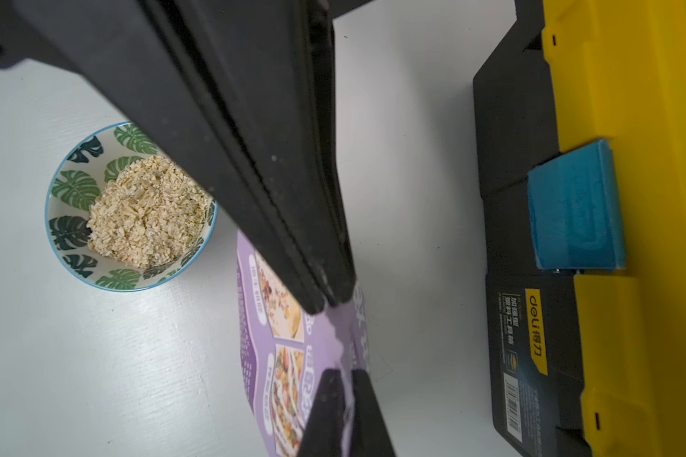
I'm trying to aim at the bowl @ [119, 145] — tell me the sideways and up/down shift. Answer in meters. Left: 0.184 m / up: 0.015 m
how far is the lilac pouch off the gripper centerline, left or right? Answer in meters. Left: 0.021 m
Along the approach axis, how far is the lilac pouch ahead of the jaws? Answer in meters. 0.027 m
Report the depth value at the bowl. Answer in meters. 0.256 m
